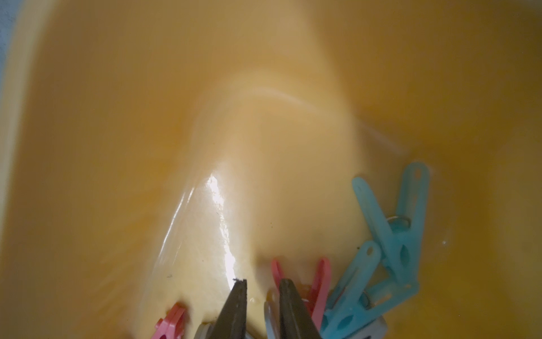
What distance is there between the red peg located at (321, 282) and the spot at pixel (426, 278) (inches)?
A straight line from the red peg located at (321, 282) to the spot at pixel (426, 278) would be 2.1 inches long.
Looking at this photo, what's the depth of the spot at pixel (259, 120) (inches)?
The depth of the spot at pixel (259, 120) is 3.7 inches.
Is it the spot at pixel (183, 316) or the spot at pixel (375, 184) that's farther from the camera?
Seen from the camera, of the spot at pixel (183, 316) and the spot at pixel (375, 184) the further one is the spot at pixel (183, 316).
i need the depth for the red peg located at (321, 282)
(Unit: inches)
Along the camera's viewing axis, the red peg located at (321, 282) is 4.1 inches out.
